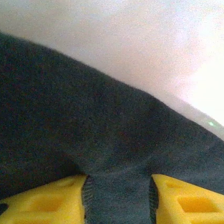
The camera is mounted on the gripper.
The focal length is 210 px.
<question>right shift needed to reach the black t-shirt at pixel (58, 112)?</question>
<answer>No.</answer>
